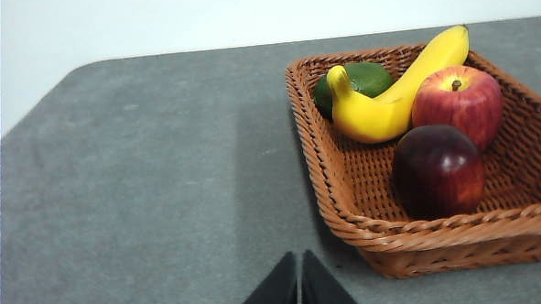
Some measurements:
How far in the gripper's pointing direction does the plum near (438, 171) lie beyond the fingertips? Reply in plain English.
Ignoring sideways offset, the plum near (438, 171) is ahead of the fingertips along the tool axis by 5.6 inches.
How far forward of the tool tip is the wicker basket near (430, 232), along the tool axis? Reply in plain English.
Only counting the approach direction, the wicker basket near (430, 232) is forward of the fingertip plane by 3.3 inches.
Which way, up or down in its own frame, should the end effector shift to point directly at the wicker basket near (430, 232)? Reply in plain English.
In the tool frame, pointing straight at the wicker basket near (430, 232) requires the gripper to move down.
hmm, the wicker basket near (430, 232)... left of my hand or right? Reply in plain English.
Relative to the end effector, the wicker basket near (430, 232) falls on the right.
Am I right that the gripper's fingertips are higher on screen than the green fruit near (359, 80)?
No.
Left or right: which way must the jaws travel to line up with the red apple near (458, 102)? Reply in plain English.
In this image, the red apple near (458, 102) sits on the gripper's right.
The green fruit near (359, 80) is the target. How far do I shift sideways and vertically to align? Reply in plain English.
Lining the jaws up with the green fruit near (359, 80) requires a translation of 2.2 inches right and 0.2 inches up.
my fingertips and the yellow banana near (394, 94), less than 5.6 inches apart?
no
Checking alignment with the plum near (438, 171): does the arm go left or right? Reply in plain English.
To grasp the plum near (438, 171), the jaws have to slide right.
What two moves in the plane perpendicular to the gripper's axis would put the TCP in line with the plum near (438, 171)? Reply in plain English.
Aligning the claw with the plum near (438, 171) in the gripper's own frame takes 3.4 inches right and 1.0 inches down.
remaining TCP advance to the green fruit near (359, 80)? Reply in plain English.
Counting only the direction the gripper points, the green fruit near (359, 80) is ahead of the jaw tips by 11.7 inches.
